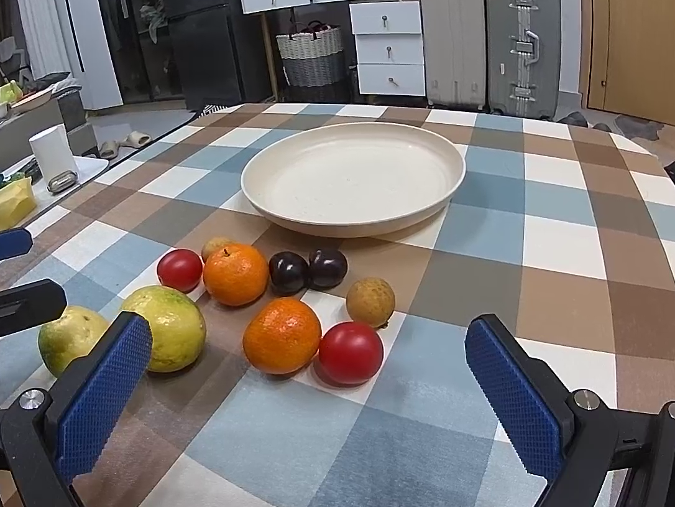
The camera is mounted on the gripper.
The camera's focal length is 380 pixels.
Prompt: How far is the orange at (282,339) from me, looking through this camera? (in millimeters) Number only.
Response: 187

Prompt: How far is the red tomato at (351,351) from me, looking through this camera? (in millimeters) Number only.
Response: 181

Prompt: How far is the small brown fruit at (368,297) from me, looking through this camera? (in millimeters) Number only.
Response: 212

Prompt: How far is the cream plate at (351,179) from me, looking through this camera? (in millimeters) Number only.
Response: 385

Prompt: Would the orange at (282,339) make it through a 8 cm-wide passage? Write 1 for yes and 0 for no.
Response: 1

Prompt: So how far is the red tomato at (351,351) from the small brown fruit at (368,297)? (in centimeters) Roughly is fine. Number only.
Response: 4

